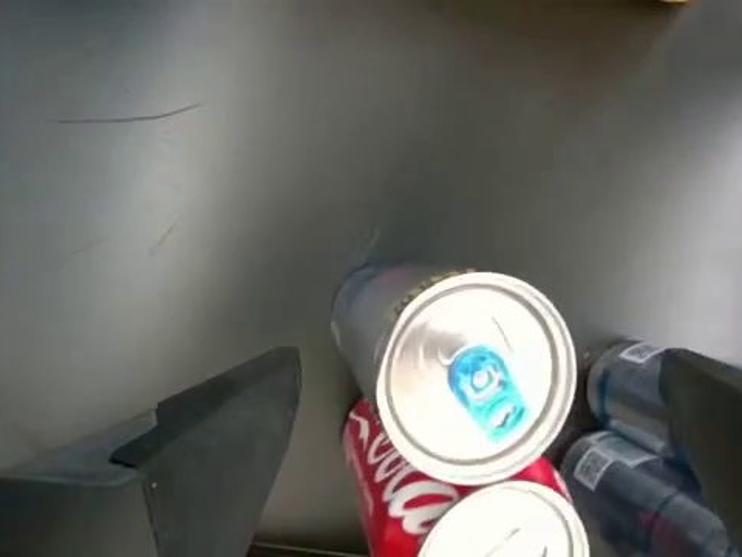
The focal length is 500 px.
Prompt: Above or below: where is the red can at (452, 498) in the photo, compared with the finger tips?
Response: below

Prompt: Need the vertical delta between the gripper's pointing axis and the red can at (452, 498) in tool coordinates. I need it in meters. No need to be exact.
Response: down 0.04

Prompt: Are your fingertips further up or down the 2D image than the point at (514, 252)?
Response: down

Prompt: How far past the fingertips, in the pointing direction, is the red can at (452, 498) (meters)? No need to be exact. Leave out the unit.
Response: 0.01

